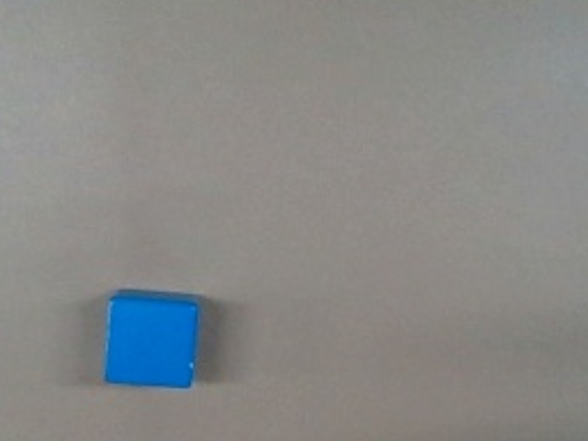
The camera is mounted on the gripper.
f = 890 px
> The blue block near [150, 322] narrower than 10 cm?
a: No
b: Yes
b
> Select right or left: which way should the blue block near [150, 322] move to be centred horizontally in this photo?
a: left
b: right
b
